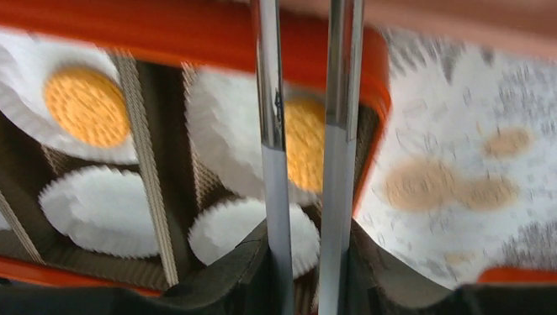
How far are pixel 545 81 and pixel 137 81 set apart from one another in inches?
7.22

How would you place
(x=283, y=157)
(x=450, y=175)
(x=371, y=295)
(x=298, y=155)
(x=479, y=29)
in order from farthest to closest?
(x=450, y=175), (x=298, y=155), (x=479, y=29), (x=283, y=157), (x=371, y=295)

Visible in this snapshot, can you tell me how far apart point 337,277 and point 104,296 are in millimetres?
77

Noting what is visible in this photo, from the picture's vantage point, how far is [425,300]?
3.8cm

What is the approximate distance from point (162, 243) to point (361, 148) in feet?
0.470

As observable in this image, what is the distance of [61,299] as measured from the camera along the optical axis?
0.034 m

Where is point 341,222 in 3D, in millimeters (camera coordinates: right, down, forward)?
(17, 17, 96)

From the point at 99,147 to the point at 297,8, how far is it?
162mm

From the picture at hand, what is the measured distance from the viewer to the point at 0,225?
301mm

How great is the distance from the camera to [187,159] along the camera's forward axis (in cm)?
21.6

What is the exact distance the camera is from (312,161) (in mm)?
182

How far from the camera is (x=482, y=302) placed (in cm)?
3.0

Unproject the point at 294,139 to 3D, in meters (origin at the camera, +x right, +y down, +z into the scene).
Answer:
(0.008, -0.009, 0.184)

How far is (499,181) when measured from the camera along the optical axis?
7.96 inches

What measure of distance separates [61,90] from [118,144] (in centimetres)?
4.1

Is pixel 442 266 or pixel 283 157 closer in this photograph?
pixel 283 157

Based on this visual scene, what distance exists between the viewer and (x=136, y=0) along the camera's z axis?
16.4 cm

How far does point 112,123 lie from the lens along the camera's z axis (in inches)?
8.45

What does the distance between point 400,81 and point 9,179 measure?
234mm

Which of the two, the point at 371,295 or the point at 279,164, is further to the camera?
the point at 279,164

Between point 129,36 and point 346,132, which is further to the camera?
point 129,36

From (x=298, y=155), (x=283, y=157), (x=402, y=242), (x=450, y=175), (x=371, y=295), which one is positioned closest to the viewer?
(x=371, y=295)

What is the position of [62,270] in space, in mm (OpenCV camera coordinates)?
(-159, 84, 280)
